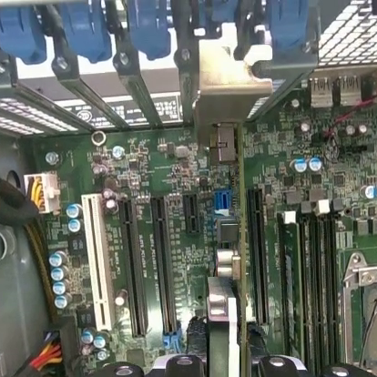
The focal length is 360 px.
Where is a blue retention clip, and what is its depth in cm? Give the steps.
Location: (148, 23)
Edges: (129, 30), (168, 28)
Size in pixels = √((168 − 129)² + (30 − 28)²) = 39 px
Physical size ≈ 1.2 cm
Depth = focal length × physical size ÷ size in pixels = 360 × 1.2 ÷ 39 = 11.1 cm
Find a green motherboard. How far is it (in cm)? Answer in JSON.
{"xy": [343, 164], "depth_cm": 23.4}
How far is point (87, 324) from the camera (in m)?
0.24
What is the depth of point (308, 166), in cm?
22.6
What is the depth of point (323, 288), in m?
0.24
